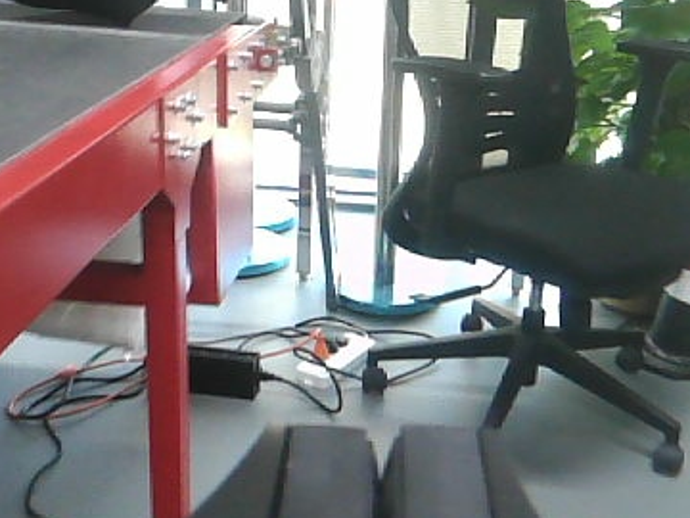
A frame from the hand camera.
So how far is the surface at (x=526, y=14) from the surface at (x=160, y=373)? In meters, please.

1.27 m

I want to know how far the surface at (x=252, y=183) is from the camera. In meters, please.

1.48 m

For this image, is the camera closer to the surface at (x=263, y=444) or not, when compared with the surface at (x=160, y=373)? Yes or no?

yes

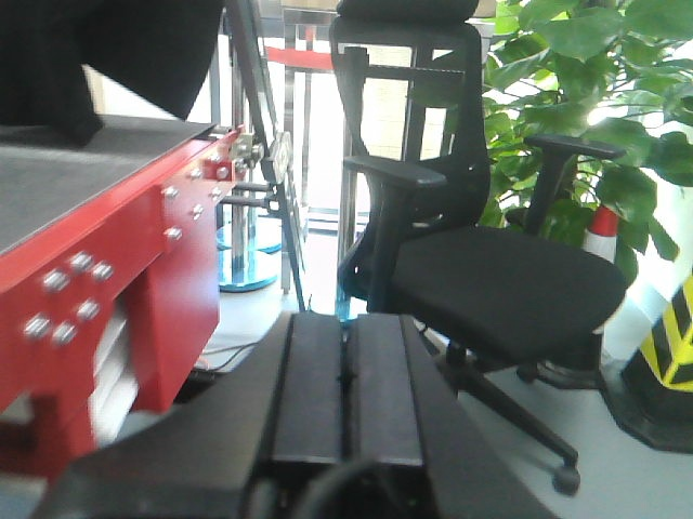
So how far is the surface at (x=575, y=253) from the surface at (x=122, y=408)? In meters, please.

1.04 m

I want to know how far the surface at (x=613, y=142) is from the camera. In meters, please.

1.34 m

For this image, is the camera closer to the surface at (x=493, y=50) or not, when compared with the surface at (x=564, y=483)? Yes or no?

no

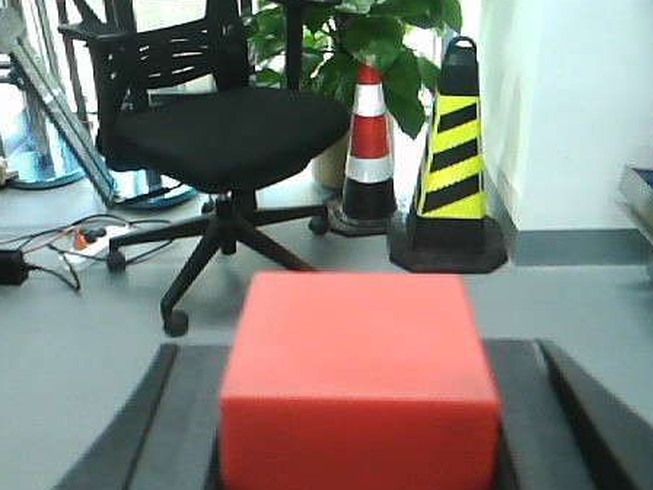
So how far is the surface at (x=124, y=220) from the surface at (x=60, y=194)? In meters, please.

0.37 m

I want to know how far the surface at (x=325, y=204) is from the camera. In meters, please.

2.16 m

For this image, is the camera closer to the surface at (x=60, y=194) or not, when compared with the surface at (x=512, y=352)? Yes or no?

no

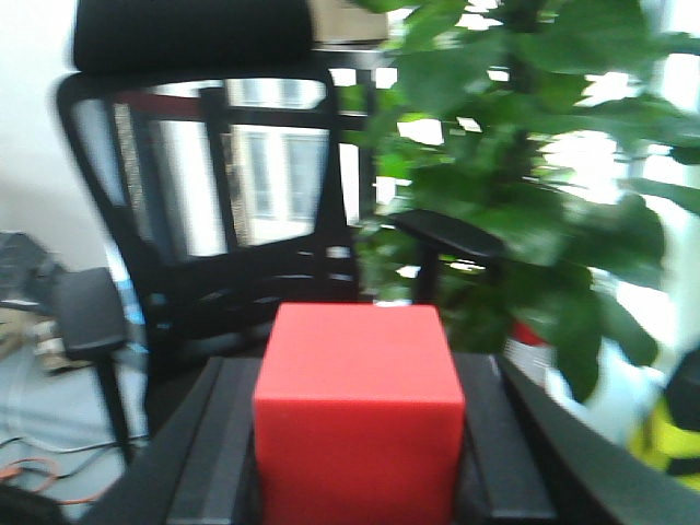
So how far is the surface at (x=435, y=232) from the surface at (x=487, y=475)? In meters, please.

0.76 m

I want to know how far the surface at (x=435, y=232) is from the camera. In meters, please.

0.83 m

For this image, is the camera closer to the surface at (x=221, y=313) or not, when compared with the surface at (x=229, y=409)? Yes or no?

no

